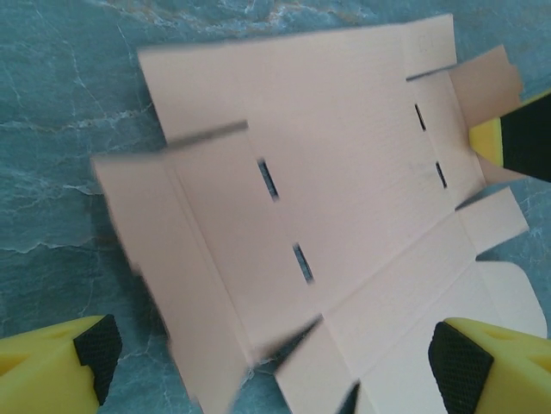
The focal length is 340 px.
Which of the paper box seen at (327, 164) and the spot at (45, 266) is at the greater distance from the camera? paper box seen at (327, 164)
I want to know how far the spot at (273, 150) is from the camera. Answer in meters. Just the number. 0.170
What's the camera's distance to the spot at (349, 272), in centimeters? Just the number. 18.4
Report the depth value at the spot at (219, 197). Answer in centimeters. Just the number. 15.1
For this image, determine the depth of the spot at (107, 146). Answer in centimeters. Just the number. 13.2
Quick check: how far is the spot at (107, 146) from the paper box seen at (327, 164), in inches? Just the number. 4.4
